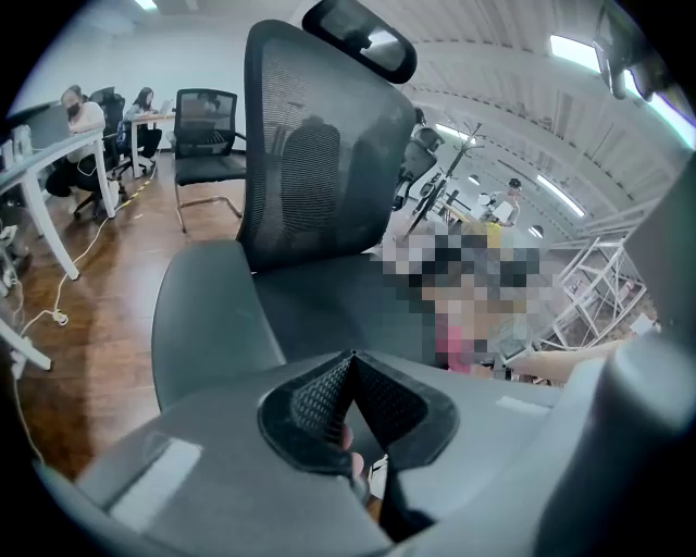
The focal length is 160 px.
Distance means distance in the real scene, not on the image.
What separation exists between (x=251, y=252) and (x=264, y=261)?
4.3 centimetres

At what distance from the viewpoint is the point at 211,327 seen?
81 millimetres

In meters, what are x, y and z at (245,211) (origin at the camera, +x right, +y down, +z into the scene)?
(-0.192, -0.120, 0.262)

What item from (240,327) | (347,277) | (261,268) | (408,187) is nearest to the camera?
(240,327)

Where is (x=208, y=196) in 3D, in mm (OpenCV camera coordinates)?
(-1373, -782, 1213)

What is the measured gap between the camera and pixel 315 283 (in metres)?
0.412

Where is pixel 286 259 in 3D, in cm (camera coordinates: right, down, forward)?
(-16.0, -4.3, 40.1)

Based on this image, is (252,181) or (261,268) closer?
(252,181)

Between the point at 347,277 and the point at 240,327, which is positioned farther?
the point at 347,277

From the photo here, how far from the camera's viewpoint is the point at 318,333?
31.5cm

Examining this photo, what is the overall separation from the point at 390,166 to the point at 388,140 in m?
0.077

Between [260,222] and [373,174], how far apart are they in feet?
1.063

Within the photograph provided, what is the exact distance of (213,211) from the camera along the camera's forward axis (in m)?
1.119

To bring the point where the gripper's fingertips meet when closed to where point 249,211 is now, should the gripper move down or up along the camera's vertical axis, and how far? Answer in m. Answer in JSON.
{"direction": "up", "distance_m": 0.173}

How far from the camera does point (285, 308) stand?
32.7 centimetres

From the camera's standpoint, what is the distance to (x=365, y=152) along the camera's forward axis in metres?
0.363

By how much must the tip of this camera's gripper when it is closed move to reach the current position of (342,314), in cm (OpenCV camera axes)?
(-2.5, 3.5, 26.1)

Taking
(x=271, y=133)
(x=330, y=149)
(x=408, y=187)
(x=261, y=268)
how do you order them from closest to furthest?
1. (x=271, y=133)
2. (x=330, y=149)
3. (x=261, y=268)
4. (x=408, y=187)

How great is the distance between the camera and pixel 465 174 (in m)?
3.385

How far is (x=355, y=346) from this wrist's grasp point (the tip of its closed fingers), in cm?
23.3

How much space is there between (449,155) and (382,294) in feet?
14.833

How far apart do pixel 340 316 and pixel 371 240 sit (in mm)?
308

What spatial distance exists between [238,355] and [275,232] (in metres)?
0.307

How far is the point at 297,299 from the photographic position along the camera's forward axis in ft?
1.169

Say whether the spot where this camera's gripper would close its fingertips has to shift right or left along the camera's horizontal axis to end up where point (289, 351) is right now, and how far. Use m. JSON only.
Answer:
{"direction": "left", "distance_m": 0.112}

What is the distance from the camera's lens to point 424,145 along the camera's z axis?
1095mm

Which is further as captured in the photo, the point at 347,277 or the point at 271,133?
the point at 347,277
